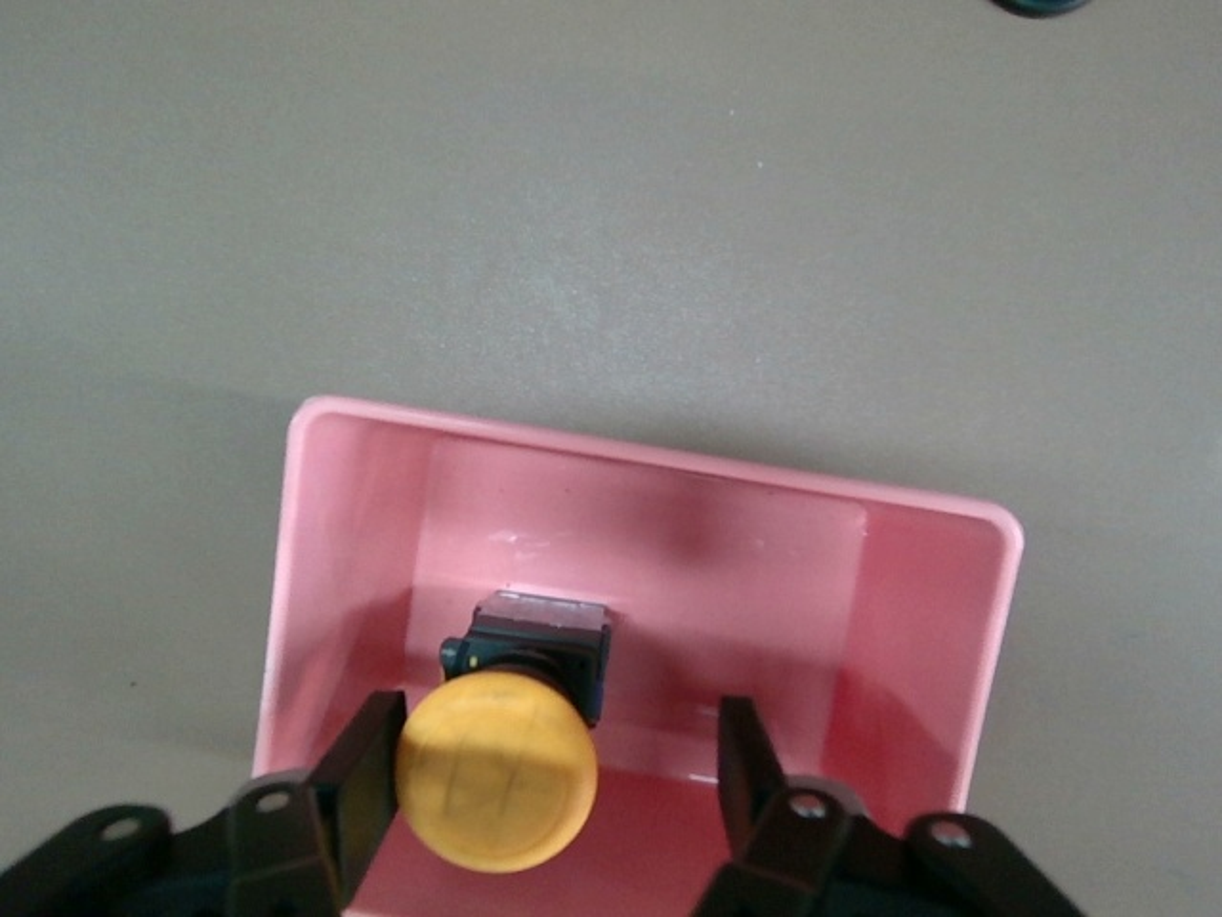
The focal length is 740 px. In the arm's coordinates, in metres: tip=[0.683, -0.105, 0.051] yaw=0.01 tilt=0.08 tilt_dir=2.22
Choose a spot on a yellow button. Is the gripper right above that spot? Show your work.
Yellow button: at (497, 770)
Spot straight below the gripper: (567, 730)
Gap right in the picture ≈ -0.010 m
Gap up in the picture ≈ 0.003 m
Picture right, in the arm's axes = (cos(yaw), sin(yaw)) = (cos(0.01), sin(0.01)) = (1.000, 0.010)
Picture up, in the arm's axes = (-sin(yaw), cos(yaw)) = (-0.010, 1.000)
Move = gap right × picture right + gap up × picture up = -0.010 × (1.000, 0.010) + 0.003 × (-0.010, 1.000) = (-0.010, 0.003) m
Target = tip + move = (0.683, -0.105) + (-0.010, 0.003) = (0.673, -0.102) m
Distance to move = √((-0.010)² + 0.003²) = 0.010 m
Lined up (within 0.02 m)? 0.010 < 0.02, so yes
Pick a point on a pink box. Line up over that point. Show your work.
Pink box: at (917, 614)
Spot straight below the gripper: (567, 730)
Gap right in the picture ≈ 0.083 m
Gap up in the picture ≈ 0.021 m
Picture right, in the arm's axes = (cos(yaw), sin(yaw)) = (cos(0.01), sin(0.01)) = (1.000, 0.010)
Picture up, in the arm's axes = (-sin(yaw), cos(yaw)) = (-0.010, 1.000)
Move = gap right × picture right + gap up × picture up = 0.083 × (1.000, 0.010) + 0.021 × (-0.010, 1.000) = (0.083, 0.022) m
Target = tip + move = (0.683, -0.105) + (0.083, 0.022) = (0.766, -0.083) m
Distance to move = √(0.083² + 0.022²) = 0.086 m
Lined up before moving (within 0.02 m)? 0.086 ≥ 0.02, so no
